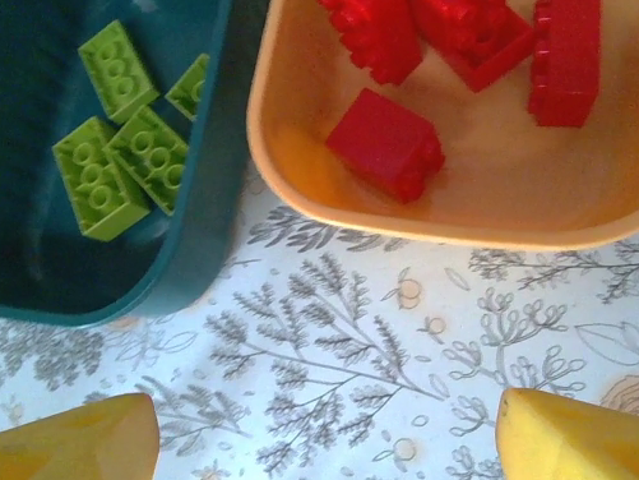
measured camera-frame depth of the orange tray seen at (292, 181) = 19.8 centimeters
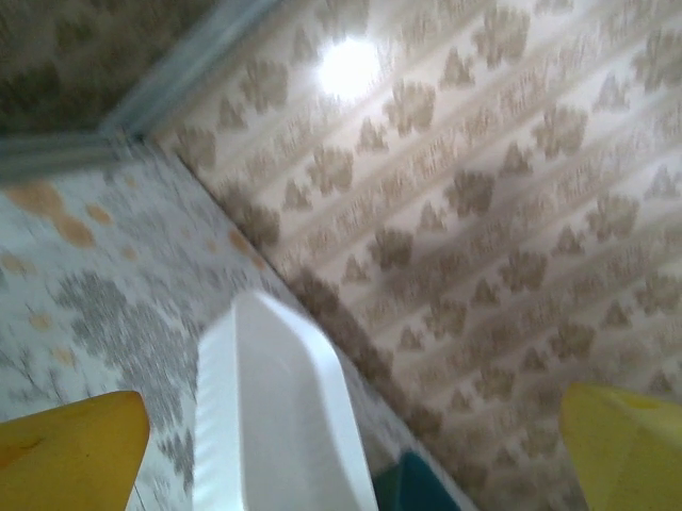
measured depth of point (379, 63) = 52.6 centimeters
